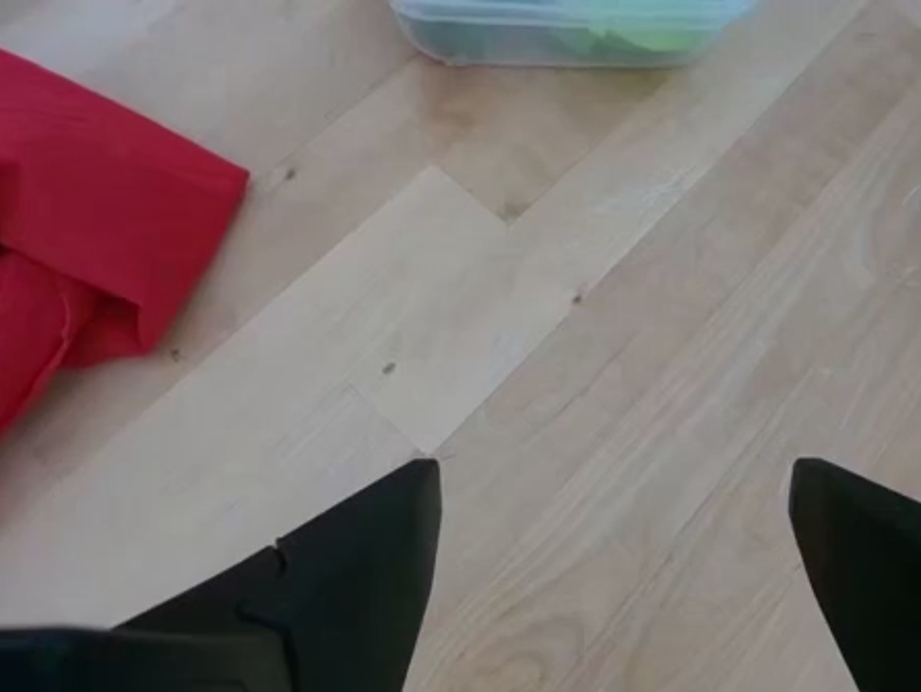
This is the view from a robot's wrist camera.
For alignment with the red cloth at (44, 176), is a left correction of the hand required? Yes
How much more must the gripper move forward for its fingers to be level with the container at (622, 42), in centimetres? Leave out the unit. 24.0
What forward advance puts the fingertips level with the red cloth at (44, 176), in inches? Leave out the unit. 5.5
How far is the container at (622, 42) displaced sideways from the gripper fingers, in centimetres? right: 1.7
